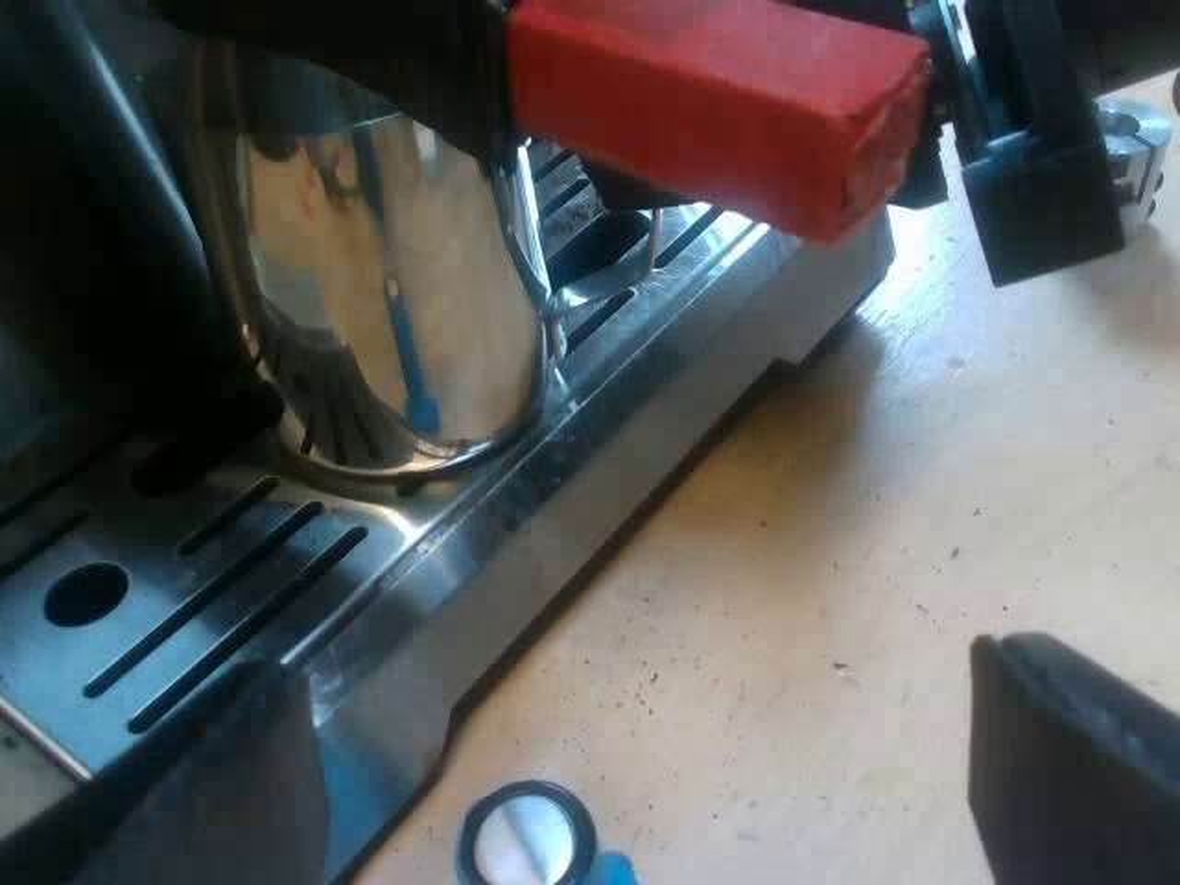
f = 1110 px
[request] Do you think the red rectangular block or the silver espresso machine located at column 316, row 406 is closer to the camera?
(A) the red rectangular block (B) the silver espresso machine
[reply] (A) the red rectangular block
